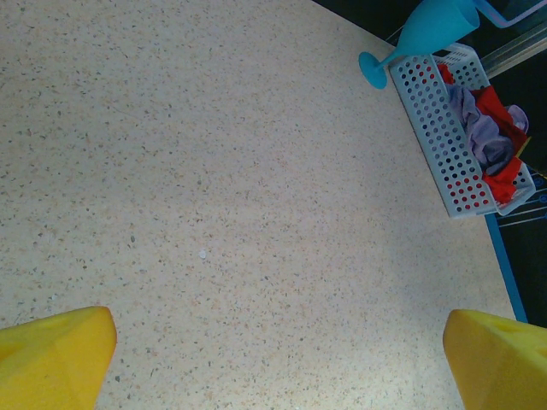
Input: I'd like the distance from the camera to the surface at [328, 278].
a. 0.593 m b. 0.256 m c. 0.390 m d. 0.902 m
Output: c.
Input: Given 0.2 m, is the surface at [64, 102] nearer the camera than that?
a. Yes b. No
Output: b.
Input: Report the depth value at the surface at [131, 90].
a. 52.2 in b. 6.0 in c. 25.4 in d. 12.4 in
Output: d.
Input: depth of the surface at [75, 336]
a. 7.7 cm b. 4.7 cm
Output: a.
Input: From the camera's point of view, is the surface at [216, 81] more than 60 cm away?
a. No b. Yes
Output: a.
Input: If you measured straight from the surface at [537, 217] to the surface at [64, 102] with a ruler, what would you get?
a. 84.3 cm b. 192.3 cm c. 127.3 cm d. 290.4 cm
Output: a.
